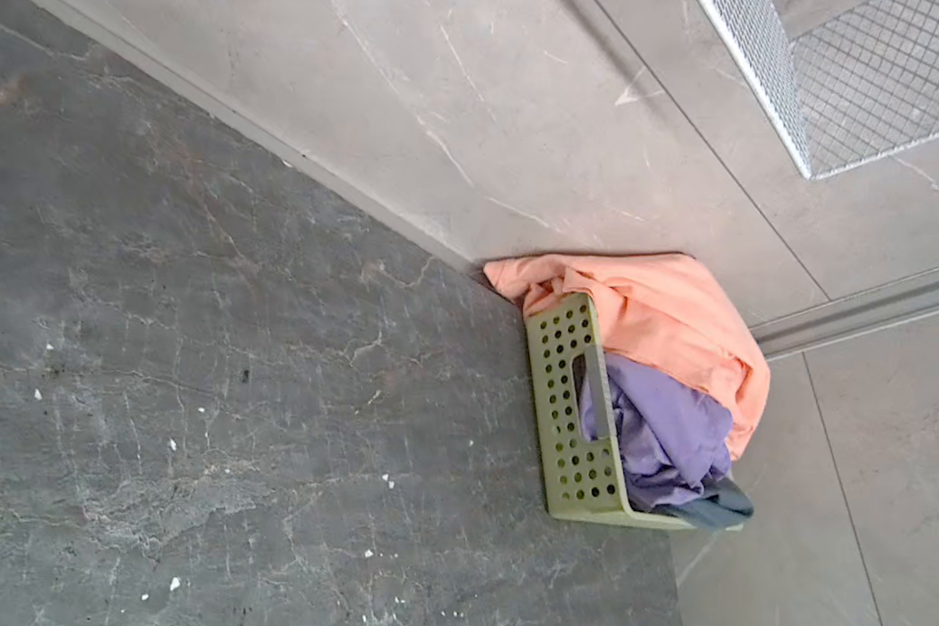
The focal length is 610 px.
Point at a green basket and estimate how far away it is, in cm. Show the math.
Location: (581, 464)
Endpoints: (530, 316), (624, 526)
Span in the image = √((624 - 530)² + (526 - 316)²) = 230 px
Actual span ≈ 20.7 cm
Depth = focal length · actual span / span in the image = 610 · 20.7 / 230 = 54.9 cm
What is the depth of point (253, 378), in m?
0.393
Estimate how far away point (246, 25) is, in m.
0.411
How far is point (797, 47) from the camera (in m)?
0.383
